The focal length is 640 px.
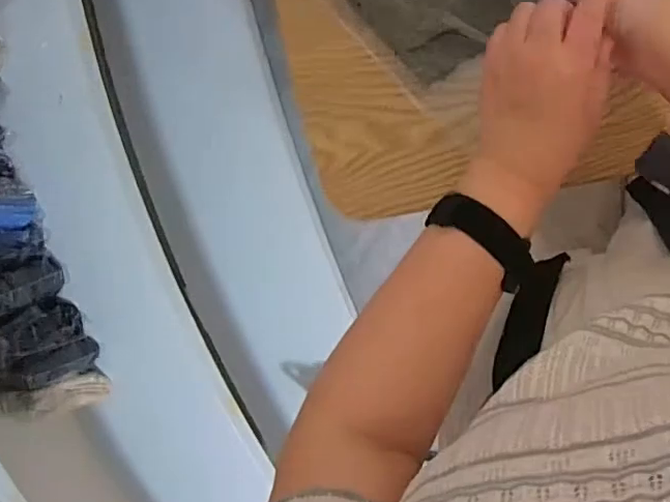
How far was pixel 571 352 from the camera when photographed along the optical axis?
1.087 feet

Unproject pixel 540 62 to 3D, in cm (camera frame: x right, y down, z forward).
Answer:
(11.8, -11.1, 34.9)

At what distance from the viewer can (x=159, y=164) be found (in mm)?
1357

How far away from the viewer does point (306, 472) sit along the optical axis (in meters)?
0.33

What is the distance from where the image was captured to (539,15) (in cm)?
34.7

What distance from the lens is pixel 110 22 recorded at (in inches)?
50.50

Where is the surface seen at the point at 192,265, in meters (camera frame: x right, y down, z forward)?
(-0.333, 0.038, 1.456)

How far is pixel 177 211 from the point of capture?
139.4 cm

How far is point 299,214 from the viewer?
1264 mm

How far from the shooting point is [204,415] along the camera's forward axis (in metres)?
0.95

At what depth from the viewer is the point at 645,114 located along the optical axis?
45.8 cm

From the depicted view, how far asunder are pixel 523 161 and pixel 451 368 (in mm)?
131

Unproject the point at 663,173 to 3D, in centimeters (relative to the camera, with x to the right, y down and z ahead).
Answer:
(20.7, -4.7, 36.3)
